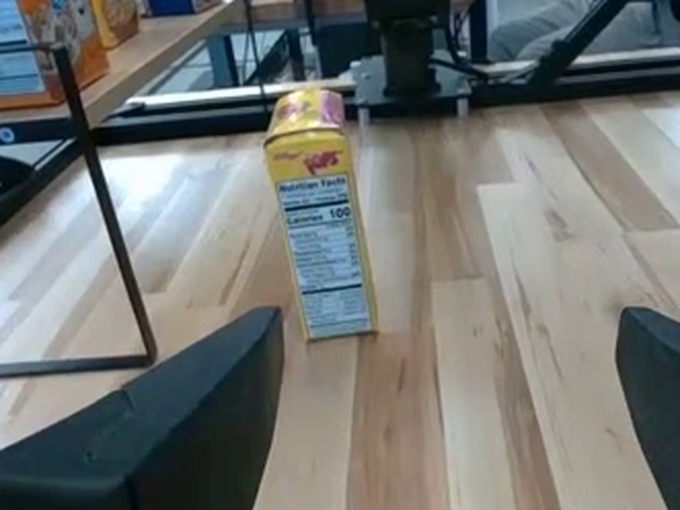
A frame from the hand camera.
### Which one is farther, camera-wise: point 25,161 or point 479,422?
point 25,161

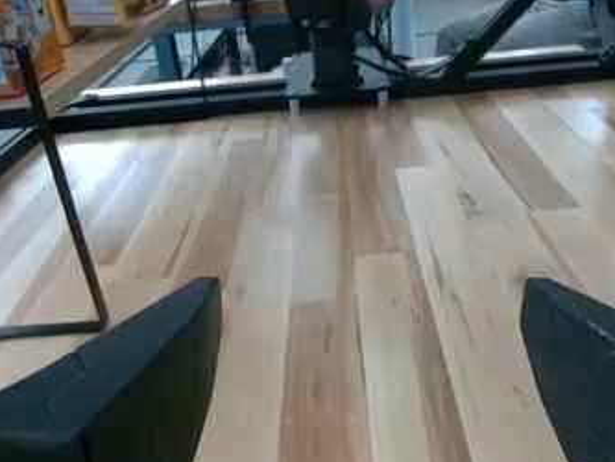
### Which one is farther, camera-wise: point 527,392 or point 95,422?
point 527,392

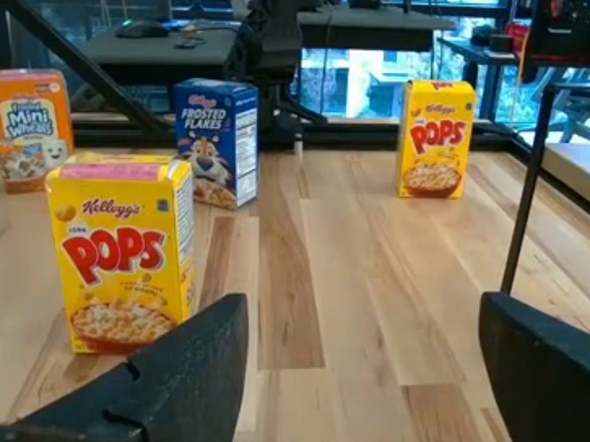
### Which one is farther, camera-wise: point 335,23 or point 464,153?
point 335,23

